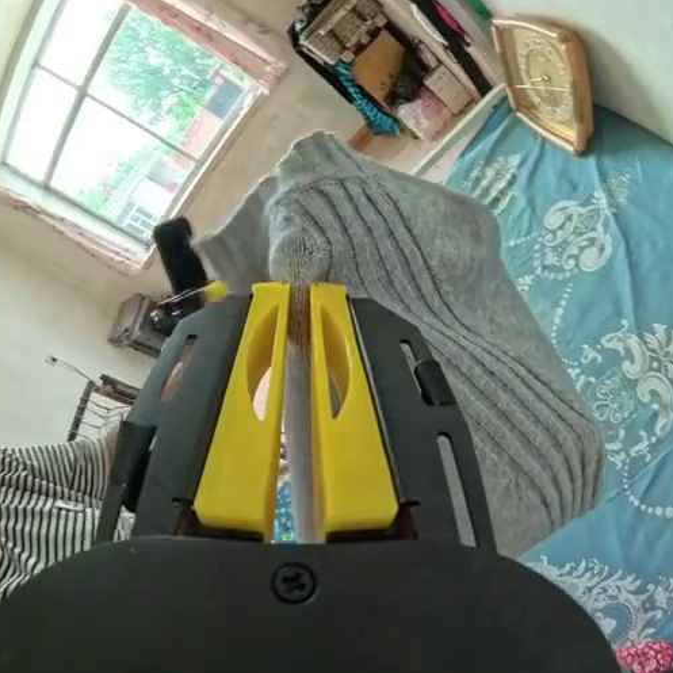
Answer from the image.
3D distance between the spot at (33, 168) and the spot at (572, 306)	578 centimetres
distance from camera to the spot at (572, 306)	93 centimetres
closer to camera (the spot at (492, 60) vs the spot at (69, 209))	The spot at (492, 60)
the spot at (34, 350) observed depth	384 centimetres
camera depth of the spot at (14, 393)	342 centimetres
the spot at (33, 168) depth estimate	366 centimetres
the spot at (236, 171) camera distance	388 centimetres
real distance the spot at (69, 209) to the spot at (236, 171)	247 centimetres
